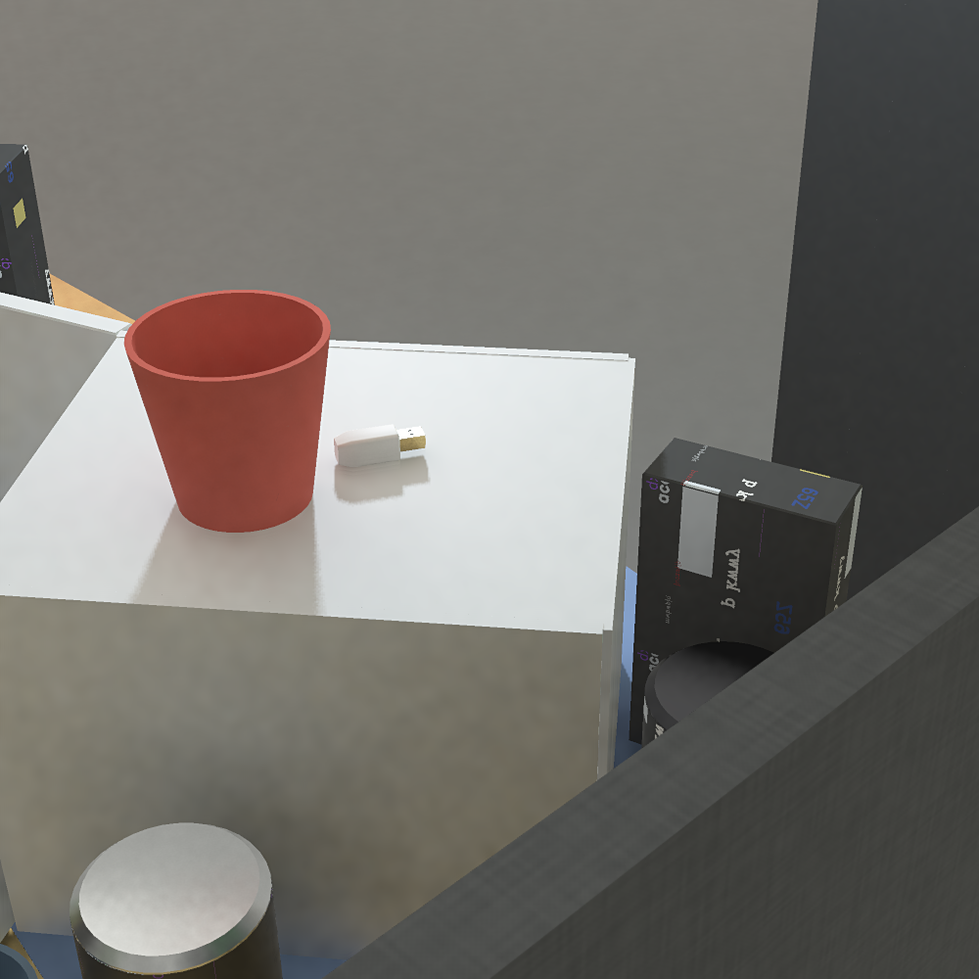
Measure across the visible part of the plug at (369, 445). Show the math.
Actual span ~ 4.0 cm
Edge pixels: (335, 451), (425, 437)
Apparent span = sqrt((425 - 335)**2 + (451 - 437)**2) = 91 px
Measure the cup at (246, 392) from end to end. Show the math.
Actual span ~ 10.1 cm
Edge pixels: (213, 292), (288, 520)
Apparent span = sqrt((288 - 213)**2 + (520 - 292)**2) = 240 px
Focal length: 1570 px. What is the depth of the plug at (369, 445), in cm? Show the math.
Depth = focal length * actual span / apparent span = 1570 * 4.0 / 91 = 69.0 cm
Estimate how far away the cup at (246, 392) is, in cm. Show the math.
Depth = focal length * actual span / apparent span = 1570 * 10.1 / 240 = 66.1 cm
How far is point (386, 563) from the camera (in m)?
0.620
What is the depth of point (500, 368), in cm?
75.9
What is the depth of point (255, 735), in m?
0.627
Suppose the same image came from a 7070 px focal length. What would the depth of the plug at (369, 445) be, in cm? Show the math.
Depth = focal length * actual span / apparent span = 7070 * 4.0 / 91 = 310.8 cm
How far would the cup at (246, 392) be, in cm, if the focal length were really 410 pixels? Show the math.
Depth = focal length * actual span / apparent span = 410 * 10.1 / 240 = 17.3 cm
